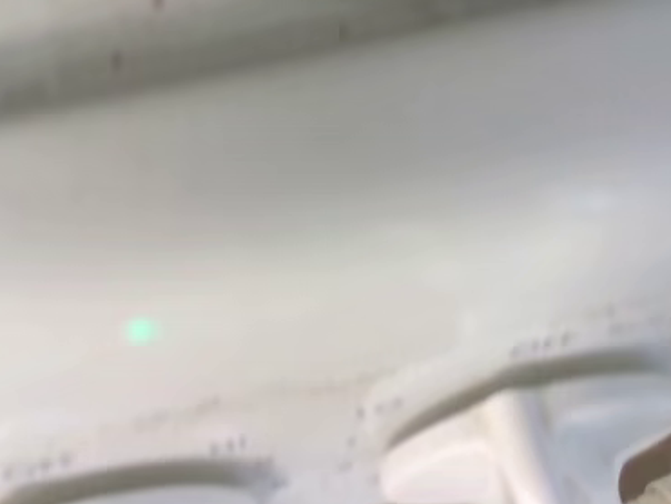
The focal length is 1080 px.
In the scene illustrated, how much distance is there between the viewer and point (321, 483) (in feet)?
0.607

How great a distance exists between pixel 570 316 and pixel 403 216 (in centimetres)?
3.7

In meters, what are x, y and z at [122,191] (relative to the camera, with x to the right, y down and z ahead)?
(-0.022, -0.006, 0.114)

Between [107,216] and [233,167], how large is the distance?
14mm

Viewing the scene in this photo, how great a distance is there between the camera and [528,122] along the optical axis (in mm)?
118

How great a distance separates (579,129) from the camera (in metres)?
0.119

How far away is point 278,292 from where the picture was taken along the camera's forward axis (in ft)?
0.394

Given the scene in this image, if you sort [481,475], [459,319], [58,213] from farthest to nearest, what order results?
[481,475] → [459,319] → [58,213]

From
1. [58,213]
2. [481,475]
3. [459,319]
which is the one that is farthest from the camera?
[481,475]

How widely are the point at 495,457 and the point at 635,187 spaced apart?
0.050m

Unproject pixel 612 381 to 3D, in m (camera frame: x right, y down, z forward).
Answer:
(0.040, 0.019, 0.158)

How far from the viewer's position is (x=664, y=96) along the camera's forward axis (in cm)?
12.0

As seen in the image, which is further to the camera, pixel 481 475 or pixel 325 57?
pixel 481 475

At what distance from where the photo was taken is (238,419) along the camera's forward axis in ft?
0.488

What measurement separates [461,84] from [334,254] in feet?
0.076

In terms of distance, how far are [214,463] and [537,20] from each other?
0.081 meters

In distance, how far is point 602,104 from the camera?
119mm

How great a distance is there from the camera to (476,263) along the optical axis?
0.409ft

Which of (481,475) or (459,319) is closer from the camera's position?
(459,319)

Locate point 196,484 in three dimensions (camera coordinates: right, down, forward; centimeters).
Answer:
(-2.0, 3.4, 16.0)

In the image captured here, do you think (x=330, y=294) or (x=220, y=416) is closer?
(x=330, y=294)

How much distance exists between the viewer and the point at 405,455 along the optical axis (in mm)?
165
